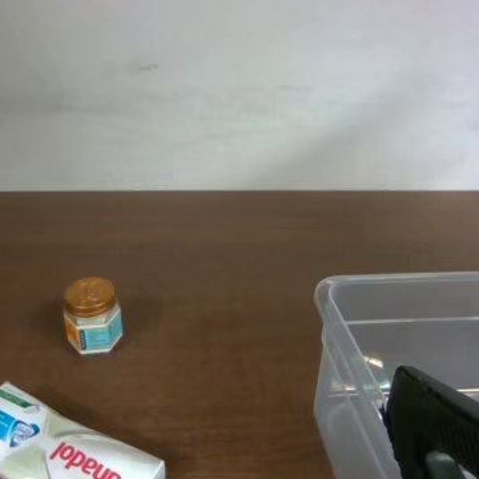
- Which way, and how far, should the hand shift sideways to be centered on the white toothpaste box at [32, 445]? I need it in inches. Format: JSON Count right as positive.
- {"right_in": -3.3}
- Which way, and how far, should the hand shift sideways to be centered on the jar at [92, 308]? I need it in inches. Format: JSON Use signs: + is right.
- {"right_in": -2.7}
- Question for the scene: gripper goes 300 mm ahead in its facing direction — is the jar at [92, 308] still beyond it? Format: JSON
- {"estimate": false}
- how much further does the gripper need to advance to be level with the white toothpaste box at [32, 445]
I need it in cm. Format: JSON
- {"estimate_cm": 9.3}
